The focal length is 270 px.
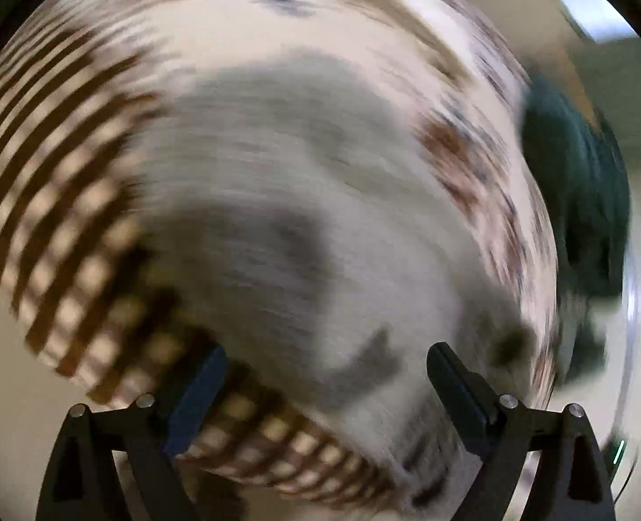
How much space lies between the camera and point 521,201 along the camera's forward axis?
0.487 meters

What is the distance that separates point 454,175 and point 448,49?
220 millimetres

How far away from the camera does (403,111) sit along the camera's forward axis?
0.906 ft

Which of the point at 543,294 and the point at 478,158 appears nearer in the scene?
the point at 478,158

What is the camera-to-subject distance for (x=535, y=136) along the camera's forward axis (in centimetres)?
46.6

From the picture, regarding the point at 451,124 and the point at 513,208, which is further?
the point at 513,208

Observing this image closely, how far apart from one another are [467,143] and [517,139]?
1.059ft

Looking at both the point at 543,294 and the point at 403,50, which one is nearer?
the point at 403,50

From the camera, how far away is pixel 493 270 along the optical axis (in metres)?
0.365

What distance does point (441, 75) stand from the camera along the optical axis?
352 millimetres

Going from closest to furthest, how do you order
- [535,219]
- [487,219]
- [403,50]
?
[403,50] → [487,219] → [535,219]

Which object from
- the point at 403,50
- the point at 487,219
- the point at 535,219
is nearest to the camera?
the point at 403,50

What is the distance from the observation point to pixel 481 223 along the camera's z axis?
0.358 m

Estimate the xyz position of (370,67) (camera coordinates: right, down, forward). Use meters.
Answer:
(0.057, -0.227, 0.257)

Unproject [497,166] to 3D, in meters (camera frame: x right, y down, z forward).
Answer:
(0.344, -0.187, 0.429)

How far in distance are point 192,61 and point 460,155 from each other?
0.360 m

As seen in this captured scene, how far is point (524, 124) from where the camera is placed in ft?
1.636

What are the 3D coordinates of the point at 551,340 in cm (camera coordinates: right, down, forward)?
(71.7, 24.4, 58.9)

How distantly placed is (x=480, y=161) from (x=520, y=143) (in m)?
0.302

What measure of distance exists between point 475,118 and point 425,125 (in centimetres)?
20.5

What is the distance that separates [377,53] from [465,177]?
0.213 m

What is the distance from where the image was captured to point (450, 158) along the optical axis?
1.063 feet

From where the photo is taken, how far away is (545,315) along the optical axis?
555mm
